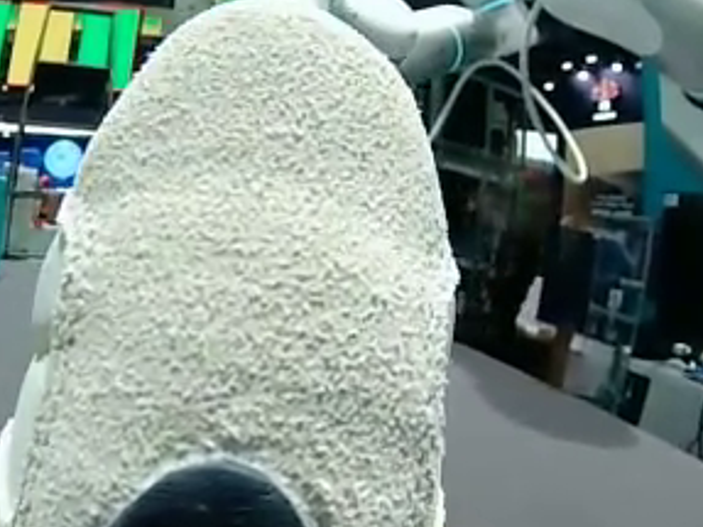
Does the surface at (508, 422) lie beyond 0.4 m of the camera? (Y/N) N
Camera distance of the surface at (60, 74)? The camera is 2.059 m from the surface at (60, 74).
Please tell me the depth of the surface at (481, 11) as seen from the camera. 0.747 m, roughly.
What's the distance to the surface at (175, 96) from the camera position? That's 0.080 m.
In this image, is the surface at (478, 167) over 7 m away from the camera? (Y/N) N
